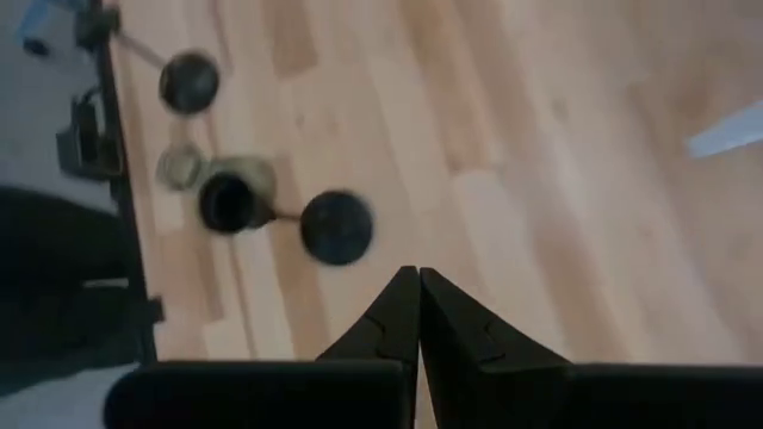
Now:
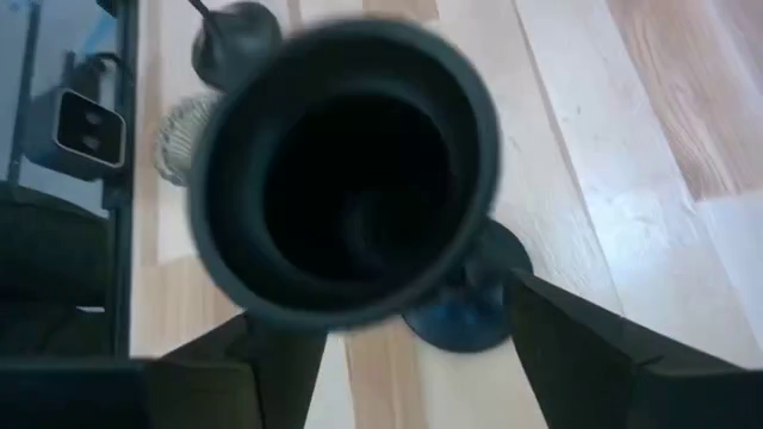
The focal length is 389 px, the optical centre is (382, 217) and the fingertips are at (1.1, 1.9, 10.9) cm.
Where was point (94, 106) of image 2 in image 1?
[98, 134]
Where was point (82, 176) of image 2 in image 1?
[97, 178]
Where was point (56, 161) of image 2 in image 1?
[82, 174]
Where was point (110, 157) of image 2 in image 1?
[113, 167]
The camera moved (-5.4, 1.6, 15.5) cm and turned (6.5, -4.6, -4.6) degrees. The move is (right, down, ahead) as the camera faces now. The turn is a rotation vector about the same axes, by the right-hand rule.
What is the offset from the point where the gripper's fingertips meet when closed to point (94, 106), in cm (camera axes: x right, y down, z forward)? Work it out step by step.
Match in image 1: (98, 134)
Lens distortion: small
With the camera's turn undone = (98, 134) rotated by (-6.5, 4.6, 4.6) degrees = (153, 163)
Disparity in x = 153 - 94 = 59 px
Pixels from centre = 153 - 382 = -229 px
Depth = (focal length × move right - pixels from centre × move ahead) / disparity = (389 × (-5.4) - (-229) × 15.5) / 59 = (-2100.6 - (-3549.5)) / 59 = 1448.9 / 59 = 24.6 cm
Right of the camera ≈ -18.4 cm
Down from the camera ≈ -7.1 cm
Offset = (right, down, depth) - fingertips = (-18.4, -7.1, 24.6) - (1.1, 1.9, 10.9) = (-19.5, -9.0, 13.7) cm
Would closing now pinch that exact spot? no
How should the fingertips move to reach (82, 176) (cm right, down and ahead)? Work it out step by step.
Match in image 1: (97, 178)
Lens distortion: small
With the camera's turn undone = (97, 178) rotated by (-6.5, 4.6, 4.6) degrees = (146, 203)
Disparity in x = 146 - 82 = 64 px
Pixels from centre = 146 - 382 = -236 px
Depth = (focal length × move right - pixels from centre × move ahead) / disparity = (389 × (-5.4) - (-236) × 15.5) / 64 = (-2100.6 - (-3658)) / 64 = 1557.4 / 64 = 24.3 cm
Right of the camera ≈ -18.9 cm
Down from the camera ≈ -2.5 cm
Offset = (right, down, depth) - fingertips = (-18.9, -2.5, 24.3) - (1.1, 1.9, 10.9) = (-20.0, -4.4, 13.4) cm
Would closing now pinch that exact spot? no
